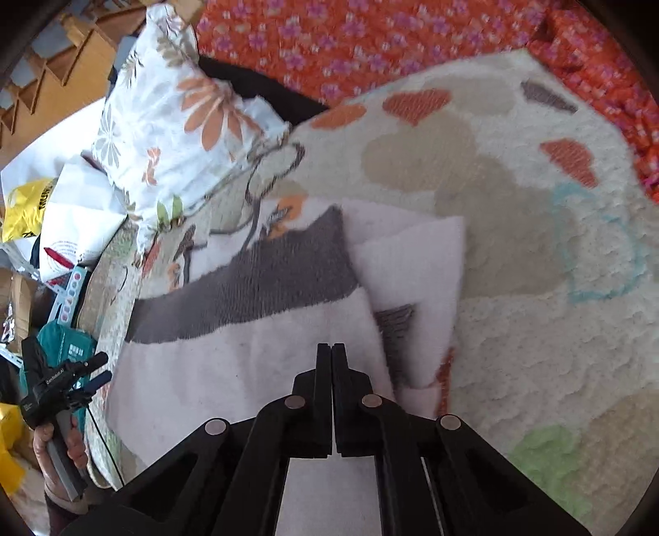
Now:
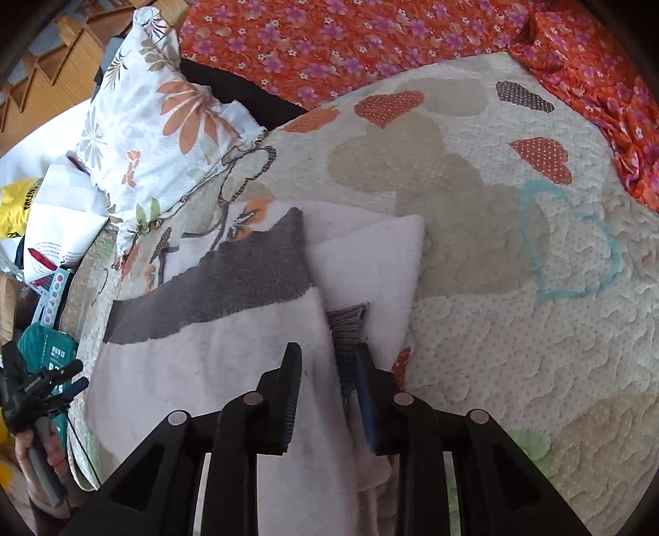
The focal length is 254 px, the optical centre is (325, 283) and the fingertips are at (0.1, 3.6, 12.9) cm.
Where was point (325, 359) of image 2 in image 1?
[376, 359]
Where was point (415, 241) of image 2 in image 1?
[459, 242]
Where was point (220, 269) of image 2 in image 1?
[256, 268]
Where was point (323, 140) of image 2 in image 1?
[353, 137]
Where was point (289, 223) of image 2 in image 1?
[329, 222]
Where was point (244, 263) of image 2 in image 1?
[282, 262]
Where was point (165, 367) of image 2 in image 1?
[197, 370]
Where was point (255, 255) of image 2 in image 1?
[294, 253]
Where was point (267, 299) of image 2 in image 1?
[312, 299]
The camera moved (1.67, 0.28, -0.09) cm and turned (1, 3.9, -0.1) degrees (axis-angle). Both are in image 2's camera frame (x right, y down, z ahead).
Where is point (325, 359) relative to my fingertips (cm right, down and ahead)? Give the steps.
Match in image 1: (376, 359)
Lens distortion: too large to triangulate
Depth: about 11.9 cm
Right of the camera = (x - centre x) * depth / focal length = (325 - 325) * 11.9 / 254 = 0.0 cm
Down from the camera = (y - centre y) * depth / focal length = (359 - 283) * 11.9 / 254 = 3.6 cm
From the fingertips = (right, down, depth) - fingertips = (0.0, 3.6, 11.9) - (0.1, 3.6, 12.9) = (-0.1, 0.0, -1.0) cm
Between the fingers? yes
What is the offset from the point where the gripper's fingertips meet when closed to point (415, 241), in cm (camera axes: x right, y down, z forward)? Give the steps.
Match in image 1: (459, 242)
Lens distortion: too large to triangulate
Depth: about 13.9 cm
Right of the camera: about 5.2 cm
Down from the camera: about -2.4 cm
From the fingertips = (right, down, depth) - fingertips = (5.2, -2.4, 13.9) - (0.1, 3.6, 12.9) = (5.1, -6.0, 1.0) cm
Between the fingers? no
